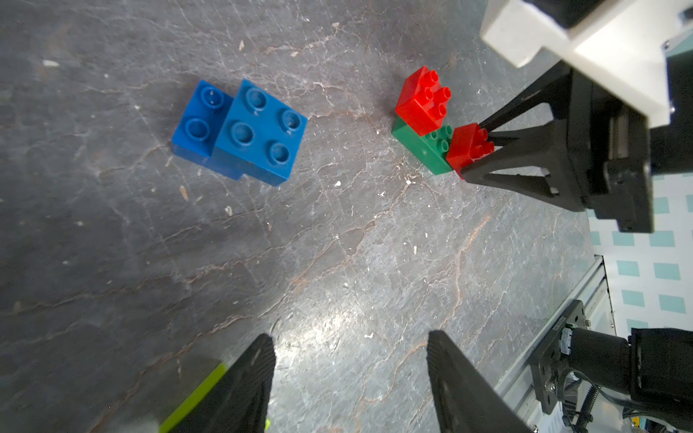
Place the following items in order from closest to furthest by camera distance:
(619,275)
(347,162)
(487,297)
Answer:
(347,162) → (487,297) → (619,275)

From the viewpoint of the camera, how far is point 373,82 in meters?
0.20

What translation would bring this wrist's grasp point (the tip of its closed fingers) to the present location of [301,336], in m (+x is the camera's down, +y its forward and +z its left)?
(0.020, 0.050, 0.028)

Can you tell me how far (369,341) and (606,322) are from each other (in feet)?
2.01

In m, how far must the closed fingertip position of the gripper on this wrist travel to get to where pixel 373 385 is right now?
0.10

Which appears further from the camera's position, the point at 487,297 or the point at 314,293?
the point at 487,297

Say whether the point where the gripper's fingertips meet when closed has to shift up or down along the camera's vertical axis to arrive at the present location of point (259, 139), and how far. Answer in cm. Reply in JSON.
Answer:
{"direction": "up", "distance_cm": 8.0}

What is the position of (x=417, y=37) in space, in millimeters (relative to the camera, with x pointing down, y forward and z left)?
(-159, 237, -69)

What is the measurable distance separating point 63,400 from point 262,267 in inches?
3.32

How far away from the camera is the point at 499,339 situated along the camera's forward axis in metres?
0.27

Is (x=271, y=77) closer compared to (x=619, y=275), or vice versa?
(x=271, y=77)

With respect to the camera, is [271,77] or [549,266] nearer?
[271,77]

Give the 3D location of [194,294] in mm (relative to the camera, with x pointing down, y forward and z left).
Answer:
(38, 118, 75)

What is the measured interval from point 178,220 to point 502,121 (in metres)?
0.23

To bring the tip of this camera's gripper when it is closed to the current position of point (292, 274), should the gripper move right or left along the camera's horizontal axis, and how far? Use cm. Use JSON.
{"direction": "left", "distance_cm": 3.3}

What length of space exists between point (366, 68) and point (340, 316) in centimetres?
17.8

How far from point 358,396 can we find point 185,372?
107 mm

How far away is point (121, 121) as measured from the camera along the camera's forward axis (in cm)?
10.9

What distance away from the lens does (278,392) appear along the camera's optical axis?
13.5 centimetres

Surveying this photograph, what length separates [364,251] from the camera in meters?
0.18

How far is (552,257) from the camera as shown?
374mm

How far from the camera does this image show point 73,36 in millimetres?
103

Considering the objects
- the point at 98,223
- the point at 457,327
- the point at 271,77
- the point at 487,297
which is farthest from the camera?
the point at 487,297

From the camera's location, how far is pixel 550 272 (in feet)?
1.20

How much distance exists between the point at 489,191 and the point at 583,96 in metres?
0.16

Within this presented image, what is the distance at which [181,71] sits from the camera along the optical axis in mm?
124

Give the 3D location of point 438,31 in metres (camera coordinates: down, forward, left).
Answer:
(-0.179, 0.258, -0.097)
